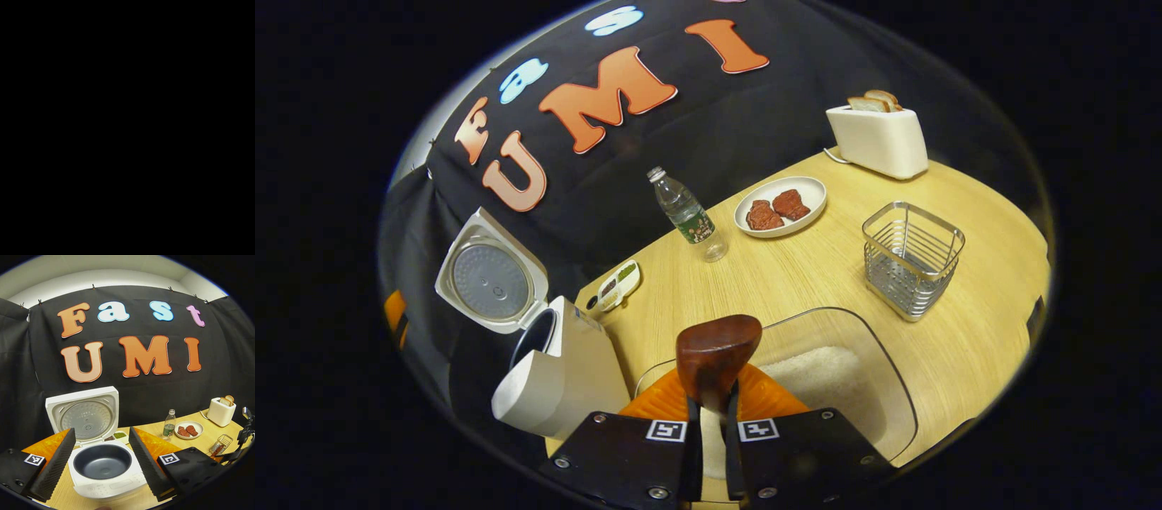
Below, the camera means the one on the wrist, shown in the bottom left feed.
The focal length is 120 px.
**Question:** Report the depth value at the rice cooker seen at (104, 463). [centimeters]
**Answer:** approx. 34.9 centimeters

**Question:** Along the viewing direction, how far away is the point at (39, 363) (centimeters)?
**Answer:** approx. 72.6 centimeters

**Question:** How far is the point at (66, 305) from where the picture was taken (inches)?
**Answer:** approx. 25.7 inches

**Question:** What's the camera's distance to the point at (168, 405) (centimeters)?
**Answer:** approx. 82.0 centimeters

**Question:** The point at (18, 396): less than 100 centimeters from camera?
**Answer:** yes

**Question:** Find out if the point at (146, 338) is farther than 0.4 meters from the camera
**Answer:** yes

